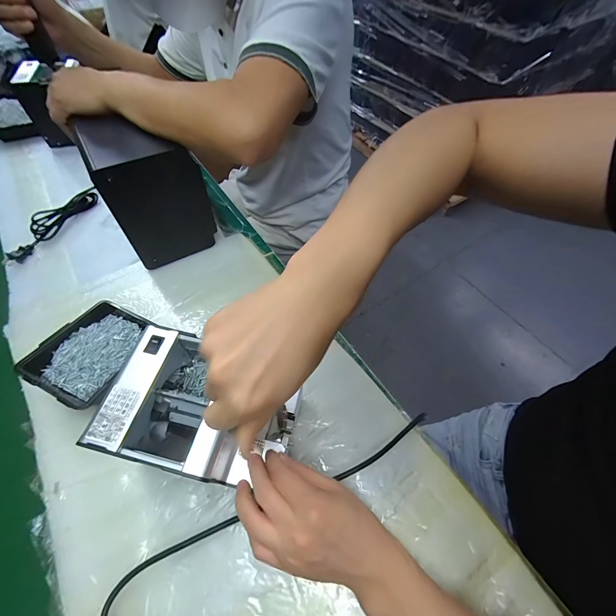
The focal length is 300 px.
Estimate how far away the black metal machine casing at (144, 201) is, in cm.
51.1
